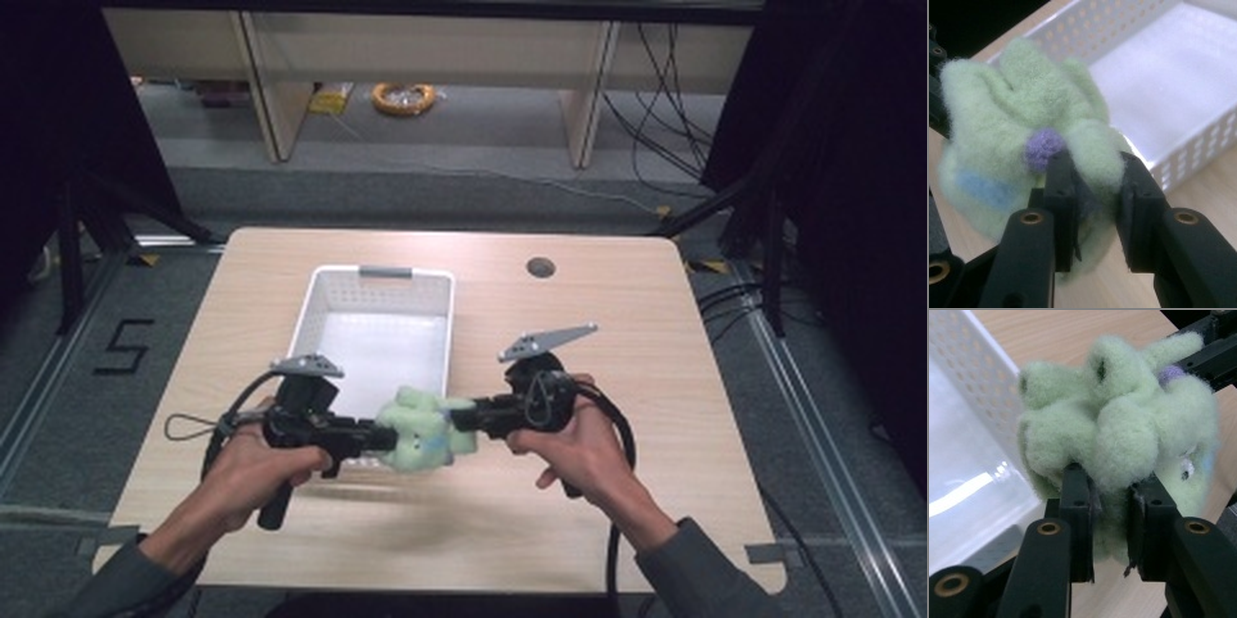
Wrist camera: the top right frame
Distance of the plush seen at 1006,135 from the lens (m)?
The range from the camera to the plush seen at 1006,135 is 0.100 m.
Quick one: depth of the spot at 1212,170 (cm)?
The spot at 1212,170 has a depth from the camera of 24.4 cm.
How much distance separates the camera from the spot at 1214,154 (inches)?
The spot at 1214,154 lies at roughly 9.3 in from the camera.
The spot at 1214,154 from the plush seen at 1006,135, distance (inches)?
Straight-line distance, the spot at 1214,154 to the plush seen at 1006,135: 7.5 in.
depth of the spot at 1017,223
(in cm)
In camera coordinates, the spot at 1017,223 has a depth of 6.5 cm.
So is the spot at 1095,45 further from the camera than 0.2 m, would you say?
Yes.
